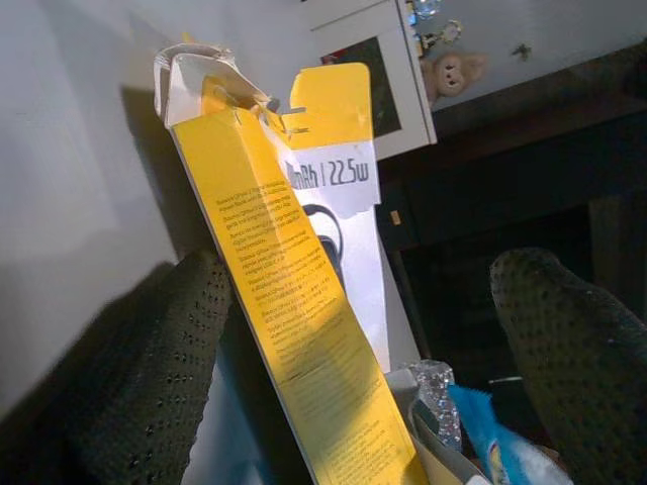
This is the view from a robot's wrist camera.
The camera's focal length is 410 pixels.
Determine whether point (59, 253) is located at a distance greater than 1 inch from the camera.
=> yes
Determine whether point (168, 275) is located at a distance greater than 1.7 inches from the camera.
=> yes
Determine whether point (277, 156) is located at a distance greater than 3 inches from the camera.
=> yes
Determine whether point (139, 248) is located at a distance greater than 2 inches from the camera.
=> yes
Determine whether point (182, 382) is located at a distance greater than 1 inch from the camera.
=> yes
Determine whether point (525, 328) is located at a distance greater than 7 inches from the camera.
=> no
